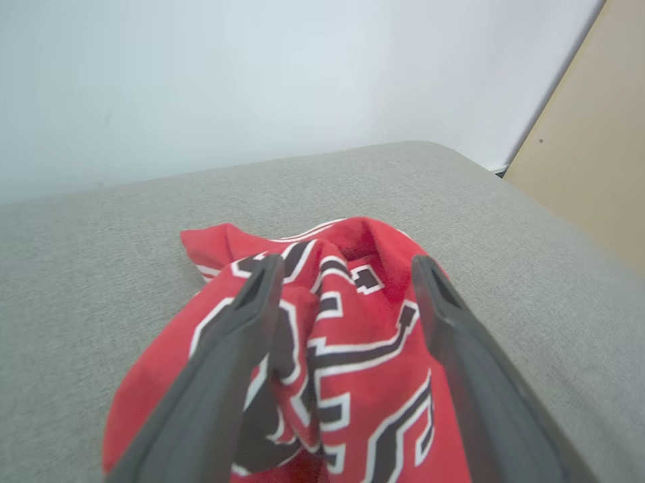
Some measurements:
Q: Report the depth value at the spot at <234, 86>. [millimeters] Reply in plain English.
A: The spot at <234, 86> has a depth from the camera of 494 millimetres.
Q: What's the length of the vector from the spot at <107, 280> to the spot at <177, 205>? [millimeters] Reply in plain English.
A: As the crow flies, the spot at <107, 280> to the spot at <177, 205> is 103 millimetres.
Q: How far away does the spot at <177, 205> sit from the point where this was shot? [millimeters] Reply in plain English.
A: Seen from the camera, the spot at <177, 205> lies at a depth of 304 millimetres.
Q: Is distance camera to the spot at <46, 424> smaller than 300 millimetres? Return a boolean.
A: true
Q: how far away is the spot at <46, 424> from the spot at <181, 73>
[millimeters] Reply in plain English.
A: Going straight from the spot at <181, 73> to the spot at <46, 424> covers 433 millimetres.
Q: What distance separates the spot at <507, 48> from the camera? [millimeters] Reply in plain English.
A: The spot at <507, 48> lies at roughly 819 millimetres from the camera.
